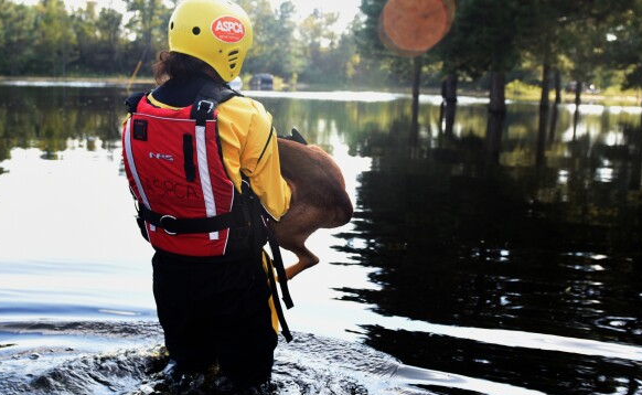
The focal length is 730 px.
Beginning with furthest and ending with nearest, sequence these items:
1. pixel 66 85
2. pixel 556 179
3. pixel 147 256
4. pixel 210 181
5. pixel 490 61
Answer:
pixel 66 85 > pixel 490 61 > pixel 556 179 > pixel 147 256 > pixel 210 181

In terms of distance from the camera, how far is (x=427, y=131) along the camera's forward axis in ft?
86.1

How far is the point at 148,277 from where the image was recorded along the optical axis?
6.92m

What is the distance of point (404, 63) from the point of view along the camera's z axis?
2356 inches

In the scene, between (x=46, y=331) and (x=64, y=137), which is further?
(x=64, y=137)

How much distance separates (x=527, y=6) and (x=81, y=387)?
2741 cm

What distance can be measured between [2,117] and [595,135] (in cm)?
2225

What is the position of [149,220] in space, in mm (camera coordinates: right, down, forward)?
(-857, 113, 3679)

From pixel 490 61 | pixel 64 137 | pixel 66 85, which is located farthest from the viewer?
pixel 66 85

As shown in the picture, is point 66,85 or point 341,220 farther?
point 66,85

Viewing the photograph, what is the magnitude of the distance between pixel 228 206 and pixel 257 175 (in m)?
0.20

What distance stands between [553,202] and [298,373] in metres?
8.40

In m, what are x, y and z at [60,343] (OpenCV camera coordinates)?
(-1.77, 0.99, 5.01)

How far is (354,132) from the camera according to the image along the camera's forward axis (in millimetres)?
24799

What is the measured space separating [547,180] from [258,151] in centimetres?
1198

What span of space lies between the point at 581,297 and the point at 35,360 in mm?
4517

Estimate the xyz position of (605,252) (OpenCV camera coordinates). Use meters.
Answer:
(3.33, 0.64, 8.37)

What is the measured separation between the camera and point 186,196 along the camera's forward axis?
11.5ft

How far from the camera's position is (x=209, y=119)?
3281 millimetres

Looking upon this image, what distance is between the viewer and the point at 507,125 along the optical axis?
32046 millimetres

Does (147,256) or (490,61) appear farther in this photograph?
(490,61)

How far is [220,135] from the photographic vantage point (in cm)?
334

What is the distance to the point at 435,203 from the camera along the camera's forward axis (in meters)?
11.5
